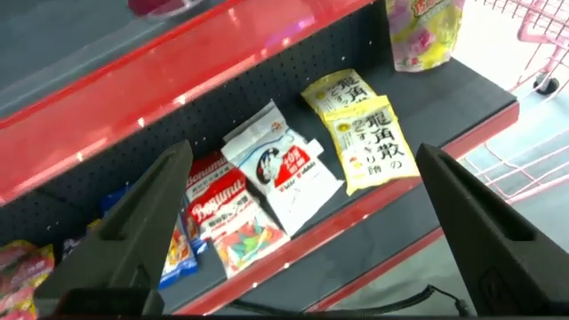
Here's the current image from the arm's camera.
Operator: camera to the surface at (x=361, y=85) distance pls
(in cm)
Robot: 63.2cm
Operator: How far is the surface at (x=343, y=163) located from the surface at (x=28, y=80)? (in cm)
Robot: 46.5cm
Operator: Range to the surface at (x=343, y=163)? (in cm)
Robot: 55.4cm
Operator: Could you work out the distance between the surface at (x=275, y=281) and the surface at (x=60, y=85)? (in cm)
Robot: 80.1cm
Operator: Next: depth of the surface at (x=267, y=284) minus depth of the surface at (x=60, y=85). (in cm)
Robot: 69.5cm
Operator: Which sits in front relative to the camera, the surface at (x=345, y=272) or the surface at (x=28, y=80)?
Robot: the surface at (x=28, y=80)
Operator: How far does the surface at (x=275, y=281) lie from the point of view of this shot? (in cm)
Robot: 86.4cm
